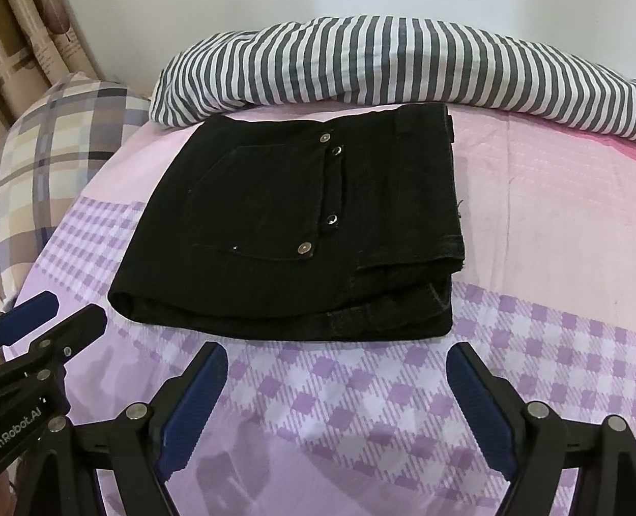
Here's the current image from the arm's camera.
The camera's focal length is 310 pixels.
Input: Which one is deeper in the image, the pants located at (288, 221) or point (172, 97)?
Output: Point (172, 97)
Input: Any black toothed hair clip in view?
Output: No
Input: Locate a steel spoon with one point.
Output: I can't see the steel spoon here.
